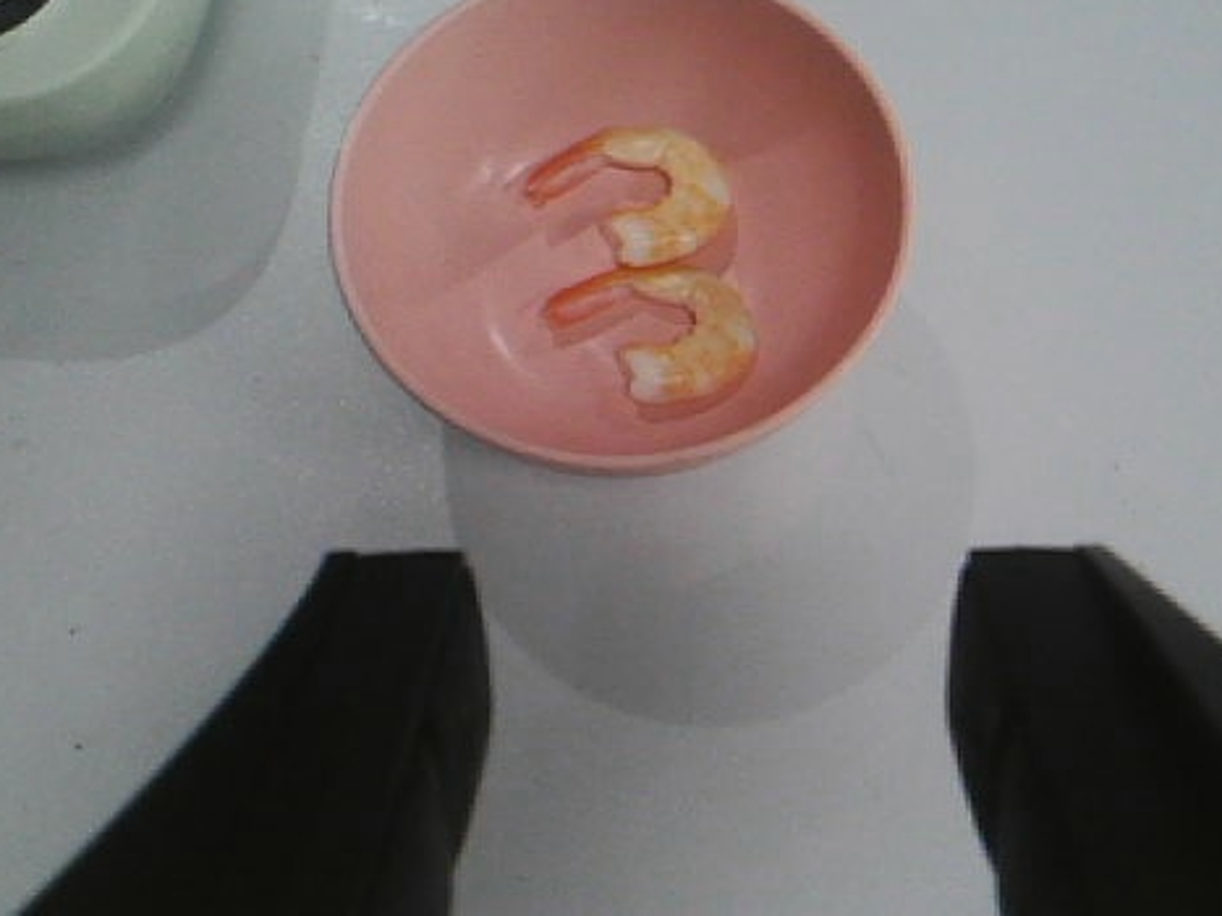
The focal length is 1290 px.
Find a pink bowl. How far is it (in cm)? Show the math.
Position in the image: (566, 53)
Edges: (373, 89), (869, 337)
Size in pixels = √((869 − 373)² + (337 − 89)²) = 555 px
Actual size ≈ 13.3 cm
Depth = focal length × actual size / size in pixels = 1290 × 13.3 / 555 = 30.9 cm
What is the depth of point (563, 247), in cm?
34.9
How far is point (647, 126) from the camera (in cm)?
35.6
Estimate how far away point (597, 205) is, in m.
0.352
